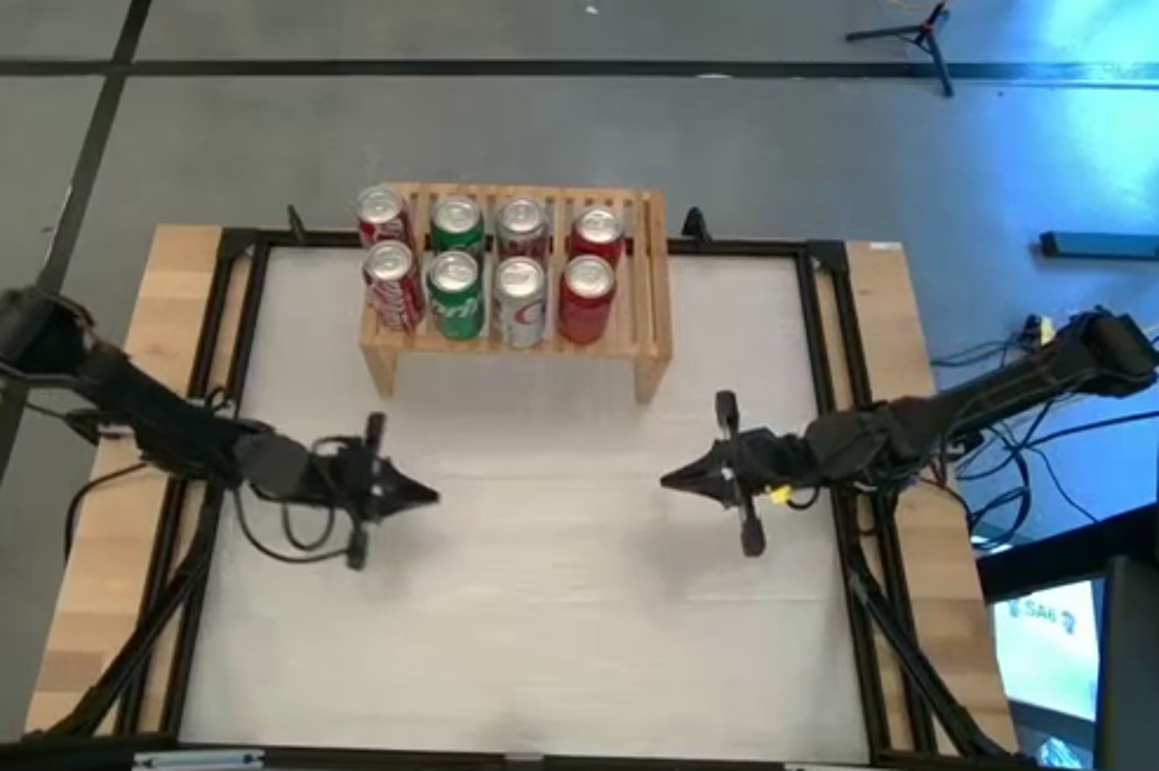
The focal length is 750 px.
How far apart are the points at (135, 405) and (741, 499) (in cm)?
64.2
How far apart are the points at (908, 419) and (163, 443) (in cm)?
84.2
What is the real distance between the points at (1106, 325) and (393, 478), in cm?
78.9
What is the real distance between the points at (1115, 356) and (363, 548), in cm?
82.1
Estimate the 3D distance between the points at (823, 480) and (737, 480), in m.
0.090
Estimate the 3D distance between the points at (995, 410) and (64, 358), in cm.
94.1
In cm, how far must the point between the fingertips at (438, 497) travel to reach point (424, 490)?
2.1
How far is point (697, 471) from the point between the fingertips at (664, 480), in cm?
3.9
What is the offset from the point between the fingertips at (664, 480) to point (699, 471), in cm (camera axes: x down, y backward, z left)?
-1.2, 1.0, -3.8
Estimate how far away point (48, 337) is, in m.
0.715
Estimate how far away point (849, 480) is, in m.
0.802
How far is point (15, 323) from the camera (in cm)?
69.3
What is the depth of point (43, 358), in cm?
71.8
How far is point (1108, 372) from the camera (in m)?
0.746
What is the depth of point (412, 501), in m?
0.884
